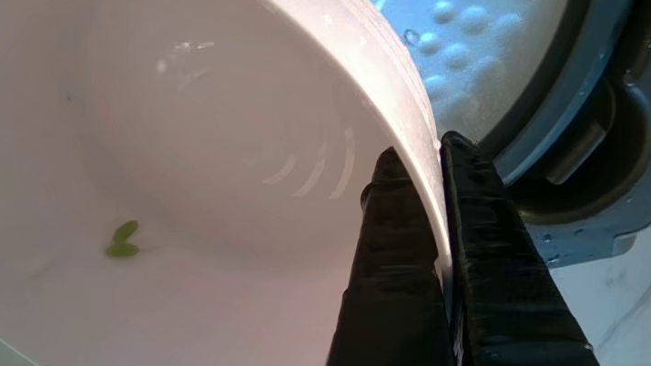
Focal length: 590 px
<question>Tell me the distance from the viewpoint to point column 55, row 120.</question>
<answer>Approximately 6.7 in.</answer>
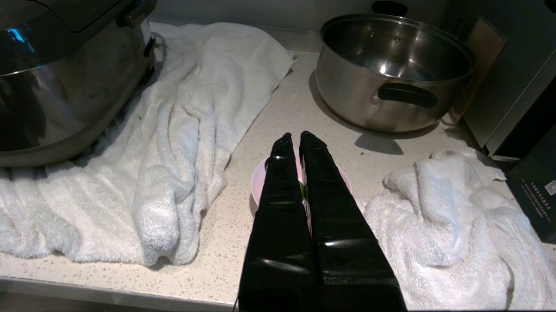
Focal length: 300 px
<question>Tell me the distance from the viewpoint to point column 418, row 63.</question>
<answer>Approximately 19.6 in.</answer>
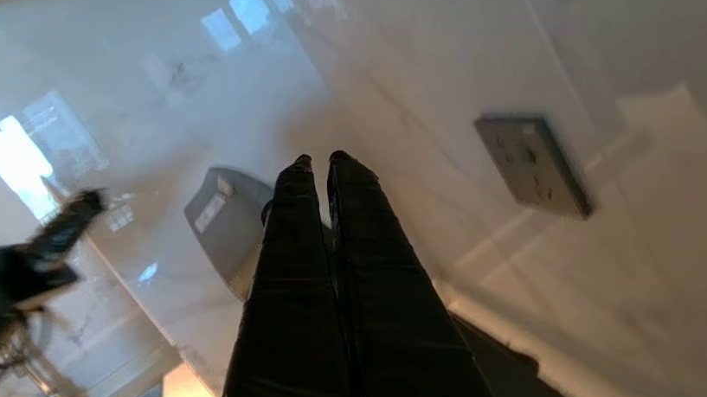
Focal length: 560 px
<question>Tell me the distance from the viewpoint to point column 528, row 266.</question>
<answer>Approximately 23.1 in.</answer>
